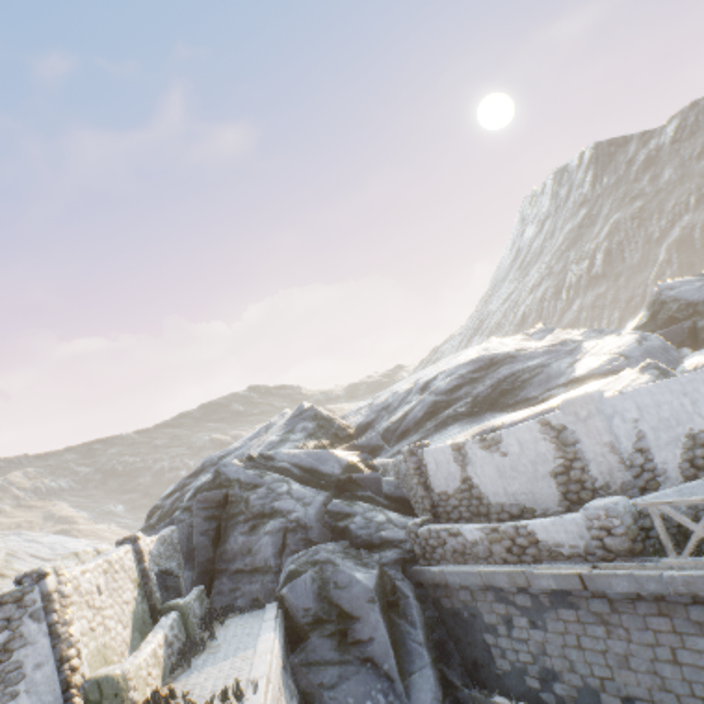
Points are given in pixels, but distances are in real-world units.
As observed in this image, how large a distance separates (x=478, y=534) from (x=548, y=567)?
2.29m

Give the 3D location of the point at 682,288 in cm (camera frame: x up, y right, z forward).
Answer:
(307, 1641, 3334)

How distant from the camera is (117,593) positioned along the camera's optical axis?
44.5 feet

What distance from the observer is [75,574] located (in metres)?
11.5

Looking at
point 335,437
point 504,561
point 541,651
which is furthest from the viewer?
point 335,437

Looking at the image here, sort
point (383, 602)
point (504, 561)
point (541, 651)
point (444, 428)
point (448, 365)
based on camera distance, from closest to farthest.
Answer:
point (541, 651) → point (504, 561) → point (383, 602) → point (444, 428) → point (448, 365)

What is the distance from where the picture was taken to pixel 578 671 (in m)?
12.8

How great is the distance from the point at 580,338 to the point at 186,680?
24.7 metres

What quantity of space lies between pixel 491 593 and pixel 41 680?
33.3 ft

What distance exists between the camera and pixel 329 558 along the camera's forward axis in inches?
665

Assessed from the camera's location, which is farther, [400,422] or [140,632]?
[400,422]

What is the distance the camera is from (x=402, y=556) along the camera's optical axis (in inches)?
685

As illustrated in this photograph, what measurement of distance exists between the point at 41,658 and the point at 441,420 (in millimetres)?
20027

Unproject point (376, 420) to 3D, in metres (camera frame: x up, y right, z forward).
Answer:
(-3.64, 1.03, 30.96)

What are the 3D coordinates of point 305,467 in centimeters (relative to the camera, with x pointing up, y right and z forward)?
(-412, -174, 2077)

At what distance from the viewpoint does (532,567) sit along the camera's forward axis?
1375 cm

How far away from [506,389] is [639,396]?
577 inches

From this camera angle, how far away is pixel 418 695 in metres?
14.9

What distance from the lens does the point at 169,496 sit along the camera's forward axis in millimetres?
30033

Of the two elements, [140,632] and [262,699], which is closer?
[262,699]

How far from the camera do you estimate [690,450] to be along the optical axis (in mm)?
13793

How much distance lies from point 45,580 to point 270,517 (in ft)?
30.2
